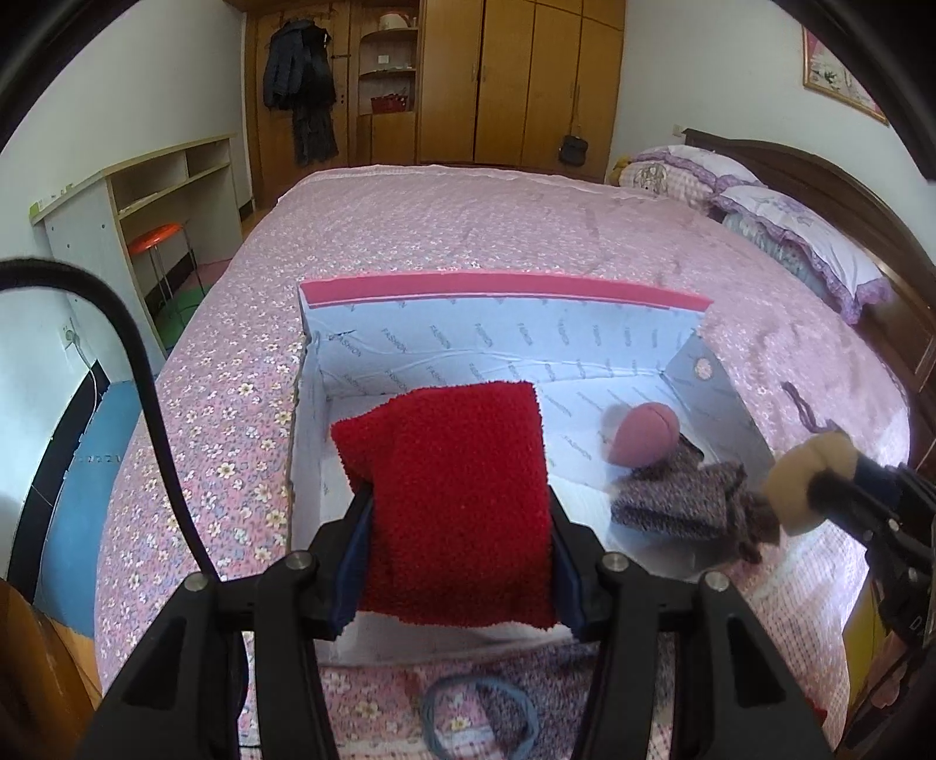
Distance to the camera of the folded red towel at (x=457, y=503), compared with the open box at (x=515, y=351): closer.
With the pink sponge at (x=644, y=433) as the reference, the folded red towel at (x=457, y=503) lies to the left in the picture.
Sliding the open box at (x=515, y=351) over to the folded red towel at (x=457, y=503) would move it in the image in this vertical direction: down.
